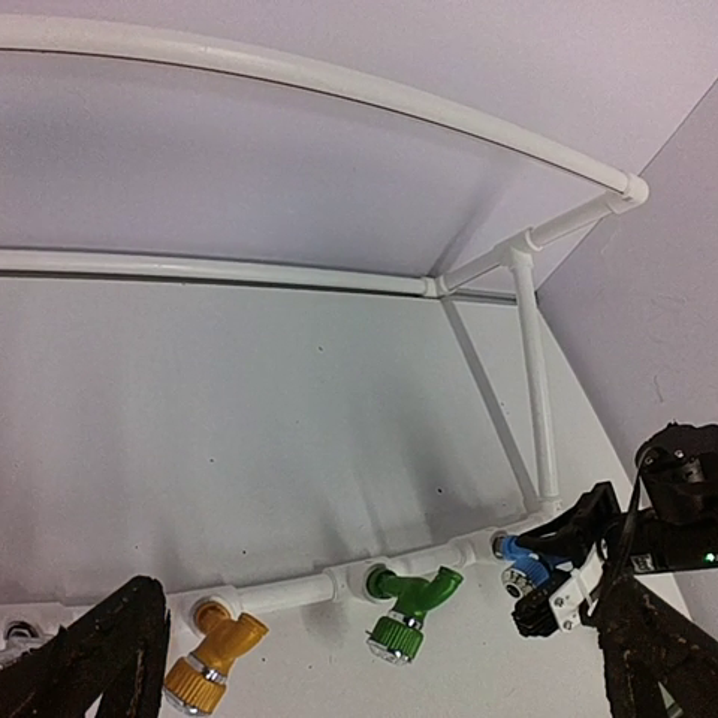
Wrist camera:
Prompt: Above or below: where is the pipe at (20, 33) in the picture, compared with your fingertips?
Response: Above

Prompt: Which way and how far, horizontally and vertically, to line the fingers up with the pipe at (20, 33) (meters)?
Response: Left 0.206 metres; up 0.163 metres

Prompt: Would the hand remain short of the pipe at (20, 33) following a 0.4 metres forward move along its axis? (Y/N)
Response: N

